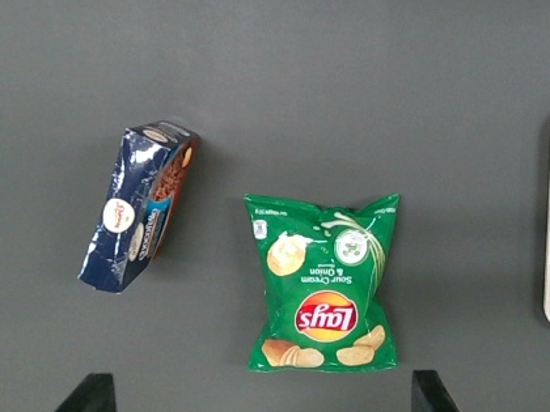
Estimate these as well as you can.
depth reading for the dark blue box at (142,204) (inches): 17.9
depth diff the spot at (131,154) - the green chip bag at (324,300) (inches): -2.6
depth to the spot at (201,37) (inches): 20.7
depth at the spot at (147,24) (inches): 20.7
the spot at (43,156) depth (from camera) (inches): 21.9
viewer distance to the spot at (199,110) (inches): 21.3
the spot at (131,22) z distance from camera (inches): 20.7
